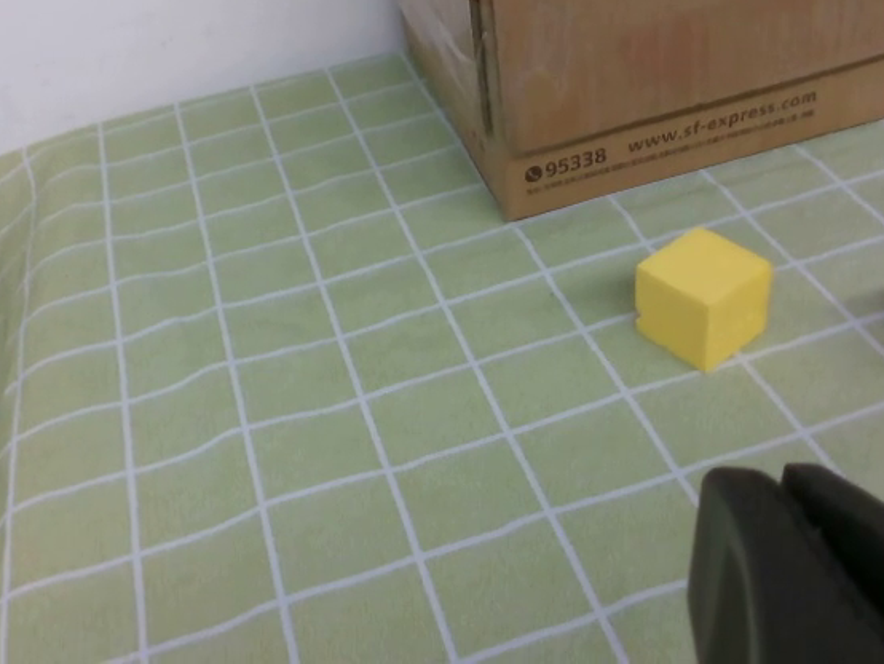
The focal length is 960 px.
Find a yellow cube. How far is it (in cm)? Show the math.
Location: (704, 288)
Opposite edges: (639, 265), (762, 329)
Apparent span = sqrt((762 - 639)**2 + (329 - 265)**2) = 139 px
True span ~ 5.7 cm
Depth = focal length * true span / apparent span = 960 * 5.7 / 139 = 39.4 cm
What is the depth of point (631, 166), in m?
0.469
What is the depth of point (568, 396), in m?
0.385
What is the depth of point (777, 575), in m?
0.085
